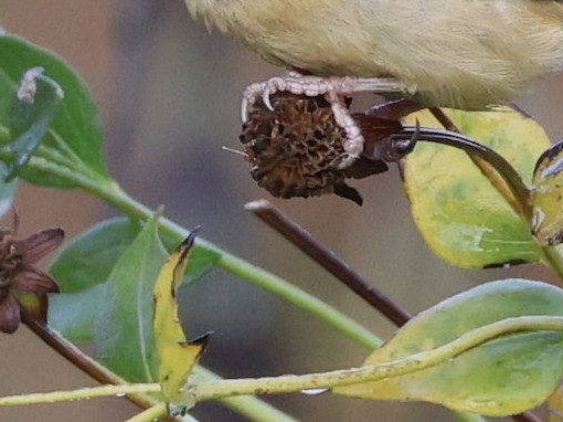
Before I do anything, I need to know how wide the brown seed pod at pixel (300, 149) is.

Around 18 mm across.

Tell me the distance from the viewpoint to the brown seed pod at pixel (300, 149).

Somewhere near 305 mm.

